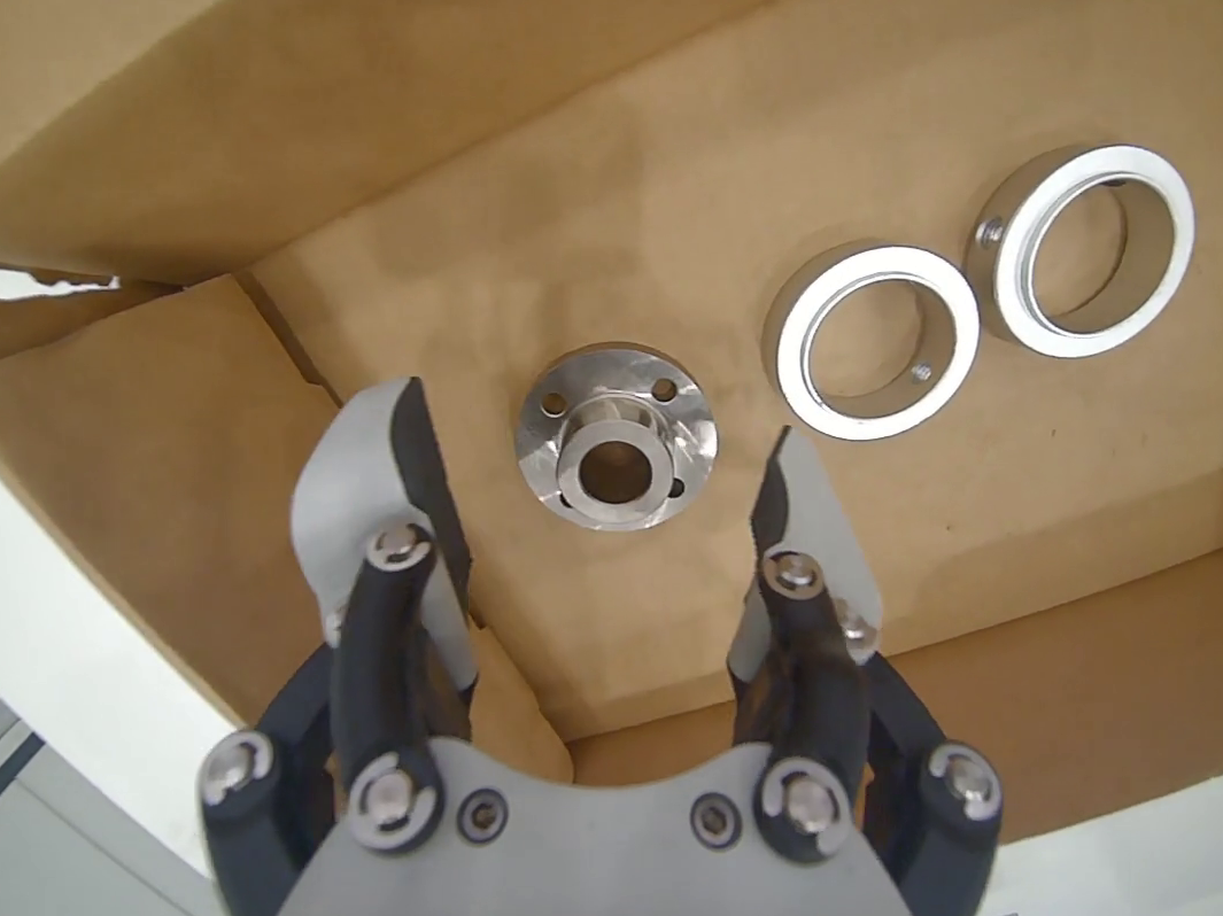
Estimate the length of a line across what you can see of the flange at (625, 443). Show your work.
Actual size ≈ 5.3 cm
Endpoints: (533, 387), (698, 489)
Size in the image = √((698 − 533)² + (489 − 387)²) = 194 px
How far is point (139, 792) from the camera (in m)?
0.242
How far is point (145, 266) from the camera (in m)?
0.118
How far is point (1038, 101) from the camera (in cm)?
12.1
